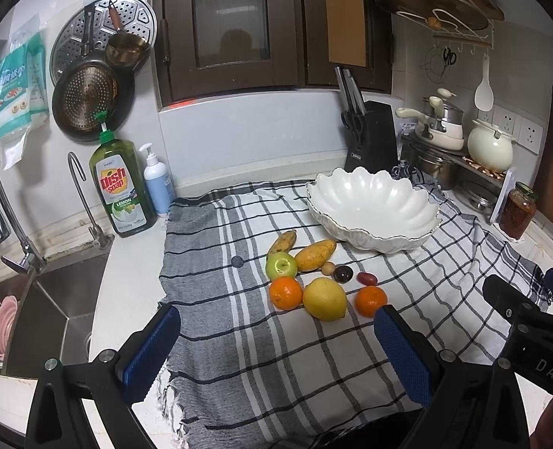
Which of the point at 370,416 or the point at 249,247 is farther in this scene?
the point at 249,247

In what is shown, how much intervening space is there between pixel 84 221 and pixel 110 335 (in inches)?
16.15

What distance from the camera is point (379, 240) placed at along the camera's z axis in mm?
345

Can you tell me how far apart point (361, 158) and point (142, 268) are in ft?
2.010

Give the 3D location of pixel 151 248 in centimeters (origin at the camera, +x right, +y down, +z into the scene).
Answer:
(-26.9, 4.8, 45.2)

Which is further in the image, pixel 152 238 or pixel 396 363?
pixel 152 238

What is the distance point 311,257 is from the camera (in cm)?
35.5

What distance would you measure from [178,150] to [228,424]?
578mm

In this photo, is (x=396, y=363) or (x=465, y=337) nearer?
(x=396, y=363)

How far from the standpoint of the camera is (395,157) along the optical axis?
0.638 meters

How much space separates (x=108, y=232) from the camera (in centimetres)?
51.4

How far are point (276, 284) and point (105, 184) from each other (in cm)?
41.5

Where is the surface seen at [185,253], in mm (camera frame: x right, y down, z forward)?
(-174, 54, 423)

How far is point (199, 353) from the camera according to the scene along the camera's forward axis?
26.4cm

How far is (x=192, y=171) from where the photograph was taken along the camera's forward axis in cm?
58.8

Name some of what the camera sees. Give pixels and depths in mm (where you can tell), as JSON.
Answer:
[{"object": "sink", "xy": [39, 305]}, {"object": "dish soap bottle", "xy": [121, 183], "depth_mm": 421}, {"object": "green apple", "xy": [281, 266], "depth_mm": 341}, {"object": "checked cloth", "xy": [318, 362], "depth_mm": 250}, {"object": "lemon", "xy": [324, 299], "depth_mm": 280}, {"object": "empty white scalloped bowl", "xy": [375, 206], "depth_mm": 528}]

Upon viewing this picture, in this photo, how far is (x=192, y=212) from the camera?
1.770 ft

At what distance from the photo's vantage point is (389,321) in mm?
88
